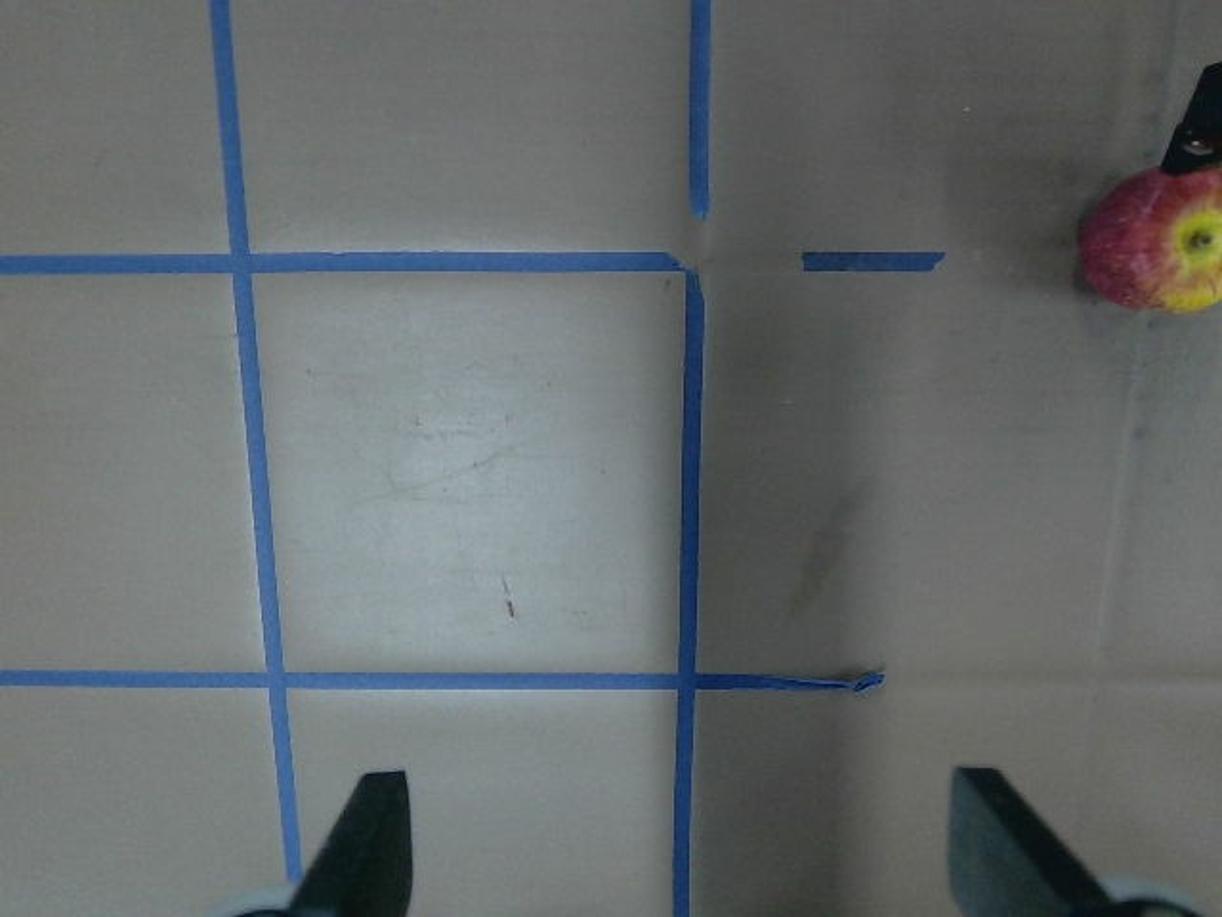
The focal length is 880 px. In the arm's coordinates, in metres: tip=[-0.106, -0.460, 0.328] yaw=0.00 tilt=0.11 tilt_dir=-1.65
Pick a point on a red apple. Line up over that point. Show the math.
Red apple: at (1152, 239)
Where the gripper would land: (644, 438)
Error right in the image ≈ 0.235 m
Error up in the image ≈ 0.102 m
Image right, in the arm's axes = (cos(yaw), sin(yaw)) = (cos(0.00), sin(0.00)) = (1.000, 0.000)
Image up, in the arm's axes = (-sin(yaw), cos(yaw)) = (0.000, 1.000)
Move = error right × image right + error up × image up = 0.235 × (1.000, 0.000) + 0.102 × (0.000, 1.000) = (0.235, 0.102) m
Target = tip + move = (-0.106, -0.460) + (0.235, 0.102) = (0.129, -0.358) m
Distance to move = √(0.235² + 0.102²) = 0.256 m
Lined up to begin with (within 0.02 m)? 0.256 ≥ 0.02, so no
